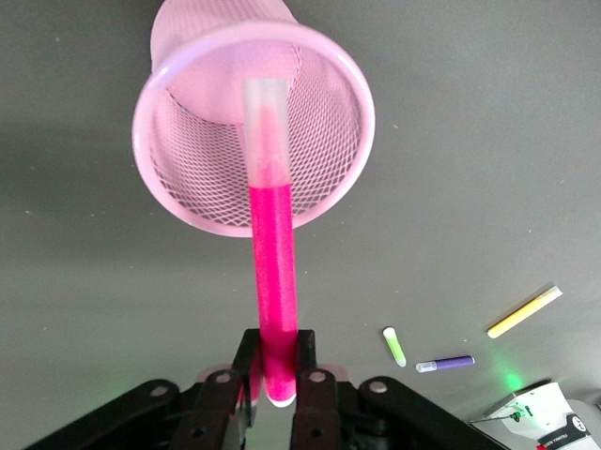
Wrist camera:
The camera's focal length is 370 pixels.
> Distance from camera: which is greater, point (543, 404) or the marker at pixel (273, 263)?
point (543, 404)
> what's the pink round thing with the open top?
a mesh pen cup
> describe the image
A black gripper holds a bright pink marker over a pink mesh cup, with yellow, green and purple markers lying on a grey surface and part of a white device at the lower right.
> When you look at this picture and think about how far things are from the camera, which would you say is nearer, point (38, 376) or point (459, 102)?
point (459, 102)
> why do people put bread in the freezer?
Freezing slows mold and staling, so the bread keeps longer.
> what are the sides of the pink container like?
They're a fine mesh with lots of small holes.
> Can you estimate how far point (22, 33) is from the marker at pixel (273, 263), in m?
0.162 metres
> How far away does point (344, 421) sit from the point where this was shot, in m?
0.108 metres
